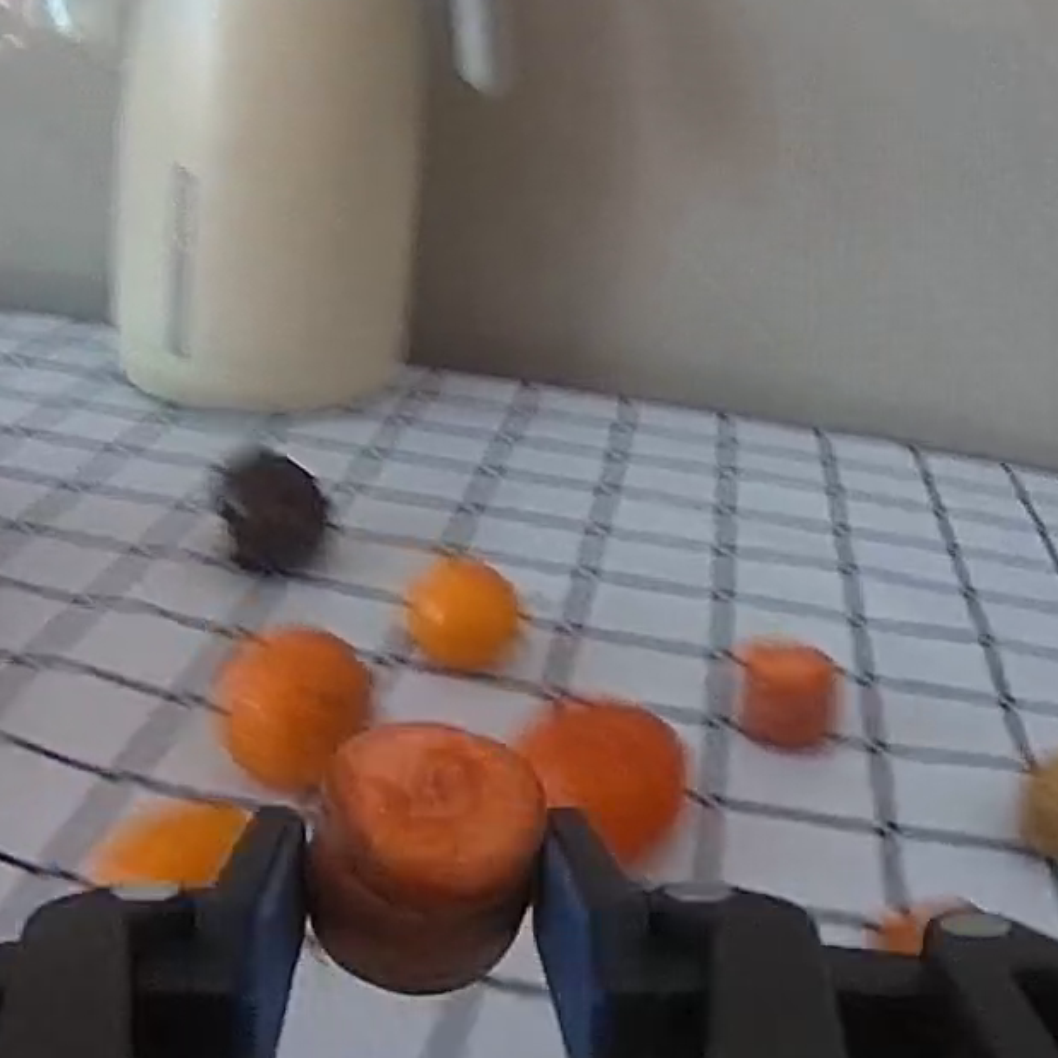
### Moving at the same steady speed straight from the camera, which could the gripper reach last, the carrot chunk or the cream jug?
the cream jug

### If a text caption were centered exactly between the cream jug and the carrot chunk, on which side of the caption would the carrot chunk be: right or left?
right

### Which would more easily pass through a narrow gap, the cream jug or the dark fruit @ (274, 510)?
the dark fruit

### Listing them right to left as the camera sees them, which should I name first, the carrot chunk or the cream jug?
the carrot chunk

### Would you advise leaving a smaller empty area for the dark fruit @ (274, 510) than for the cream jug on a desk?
yes

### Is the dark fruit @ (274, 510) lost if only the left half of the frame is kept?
no

